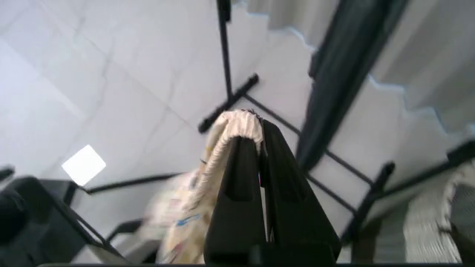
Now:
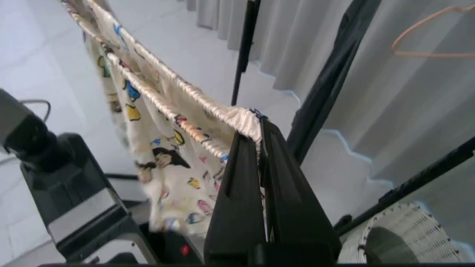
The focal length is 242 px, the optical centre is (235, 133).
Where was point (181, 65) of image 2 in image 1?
[153, 31]
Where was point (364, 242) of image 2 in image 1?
[447, 224]
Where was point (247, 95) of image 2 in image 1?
[240, 46]
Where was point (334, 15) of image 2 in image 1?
out of view
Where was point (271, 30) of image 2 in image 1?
out of view
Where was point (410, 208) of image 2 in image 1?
out of view
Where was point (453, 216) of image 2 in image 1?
out of view
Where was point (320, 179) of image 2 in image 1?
[348, 126]
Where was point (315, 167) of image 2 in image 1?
hidden
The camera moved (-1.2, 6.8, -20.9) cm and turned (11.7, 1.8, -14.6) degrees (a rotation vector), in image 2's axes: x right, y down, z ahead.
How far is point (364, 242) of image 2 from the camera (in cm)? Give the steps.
In image 1: (447, 224)
Lens distortion: too large to triangulate
Depth ≈ 61.7 cm
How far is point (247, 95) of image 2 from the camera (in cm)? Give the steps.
In image 1: (240, 46)
Lens distortion: small
Without the rotation = (240, 46) rotated by (-11.7, -1.8, 14.6) degrees = (247, 101)
Disparity in y = 101 − 95 = 6 px, too small to triangulate
Depth ≈ 159.0 cm
